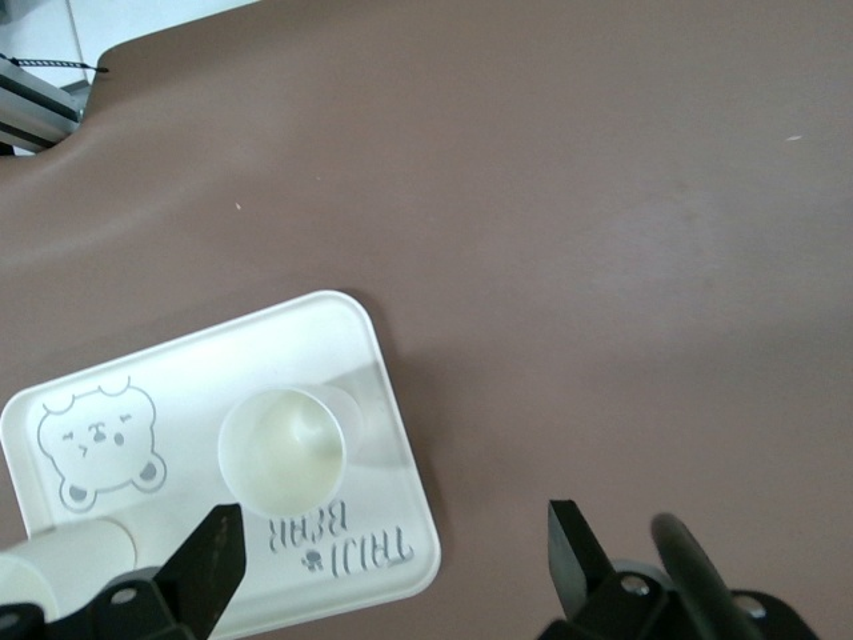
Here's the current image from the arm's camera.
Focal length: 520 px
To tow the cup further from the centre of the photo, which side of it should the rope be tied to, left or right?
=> left
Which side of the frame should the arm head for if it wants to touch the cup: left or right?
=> left
